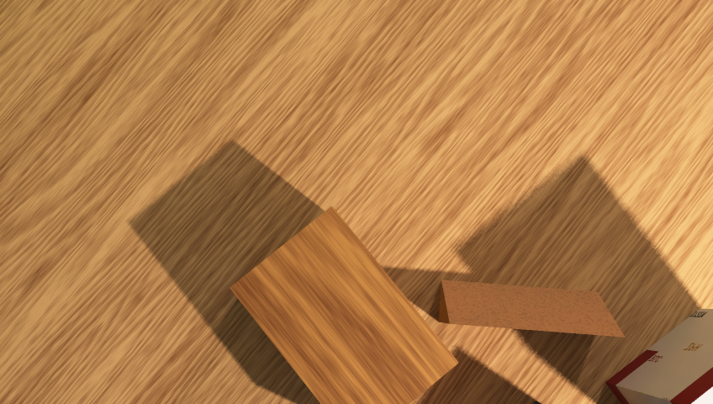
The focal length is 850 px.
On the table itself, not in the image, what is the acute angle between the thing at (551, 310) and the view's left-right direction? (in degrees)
4 deg
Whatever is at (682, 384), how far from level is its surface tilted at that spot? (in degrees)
90 deg
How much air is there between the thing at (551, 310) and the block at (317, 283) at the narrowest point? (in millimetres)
11mm
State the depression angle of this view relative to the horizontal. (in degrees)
83 deg
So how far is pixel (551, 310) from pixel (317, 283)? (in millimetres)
153mm
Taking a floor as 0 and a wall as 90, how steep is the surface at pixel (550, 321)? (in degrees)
65 deg
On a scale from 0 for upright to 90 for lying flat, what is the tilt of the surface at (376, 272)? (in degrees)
90 deg
